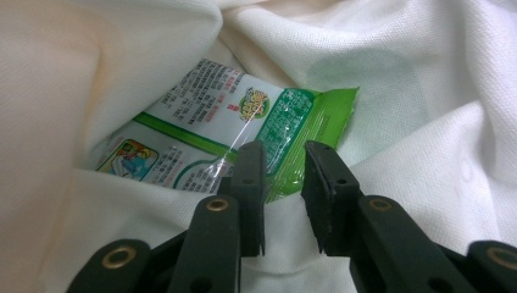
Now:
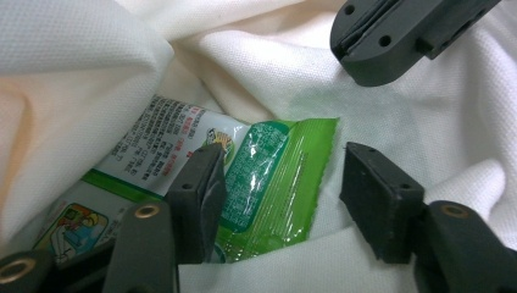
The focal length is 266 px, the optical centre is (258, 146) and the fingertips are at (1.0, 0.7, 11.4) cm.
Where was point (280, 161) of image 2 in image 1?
[305, 122]
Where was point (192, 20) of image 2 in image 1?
out of view
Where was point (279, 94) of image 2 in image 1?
[297, 65]
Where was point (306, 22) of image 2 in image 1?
[324, 10]
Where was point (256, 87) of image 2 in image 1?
[279, 59]
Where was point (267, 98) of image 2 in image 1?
[288, 68]
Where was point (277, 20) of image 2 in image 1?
[298, 6]
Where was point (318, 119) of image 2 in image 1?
[340, 89]
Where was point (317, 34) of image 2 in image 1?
[331, 18]
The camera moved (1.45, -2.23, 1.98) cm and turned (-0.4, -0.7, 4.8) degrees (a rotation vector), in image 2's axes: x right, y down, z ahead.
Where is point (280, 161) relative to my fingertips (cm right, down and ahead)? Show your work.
Same point in image 1: (305, 122)
Lens distortion: small
With the camera's turn undone = (305, 122) rotated by (0.4, 0.7, -4.8) degrees = (306, 116)
Parallax in y = 116 - 161 = -45 px
Pixels from centre = 116 - 146 = -30 px
Depth = (focal length * move down - pixels from centre * move ahead) / parallax = (266 * (-2.23) - (-30) * 1.98) / (-45) = (-593.18 - (-59.4)) / (-45) = -533.78 / (-45) = 11.9 cm
Right of the camera = (x - centre x) * depth / focal length = (280 - 258) * 11.9 / 266 = 1.0 cm
Down from the camera = (y - centre y) * depth / focal length = (161 - 146) * 11.9 / 266 = 0.7 cm
From the fingertips = (right, down, depth) - fingertips = (1.0, 0.7, 11.9) - (1.0, 0.7, 11.4) = (0.0, 0.0, 0.5) cm
Between the fingers? maybe
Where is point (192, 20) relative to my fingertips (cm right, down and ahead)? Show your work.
Same point in image 1: out of view, so can't triangulate
Depth ≈ 12.1 cm
Right of the camera = (x - centre x) * depth / focal length = (192 - 258) * 12.1 / 266 = -3.0 cm
Down from the camera = (y - centre y) * depth / focal length = (20 - 146) * 12.1 / 266 = -5.7 cm
From the fingertips = (right, down, depth) - fingertips = (-3.0, -5.7, 12.1) - (1.0, 0.7, 11.4) = (-4.0, -6.4, 0.7) cm
Between the fingers? no
